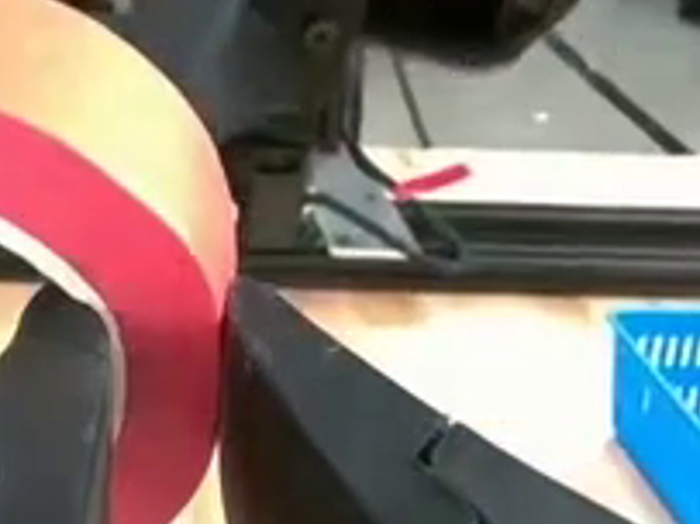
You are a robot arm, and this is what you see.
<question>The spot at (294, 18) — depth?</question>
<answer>186 mm.</answer>
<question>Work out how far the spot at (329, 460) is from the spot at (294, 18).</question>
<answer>123 mm.</answer>
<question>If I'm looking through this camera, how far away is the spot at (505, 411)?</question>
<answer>563 mm.</answer>
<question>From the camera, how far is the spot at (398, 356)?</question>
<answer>587 mm.</answer>
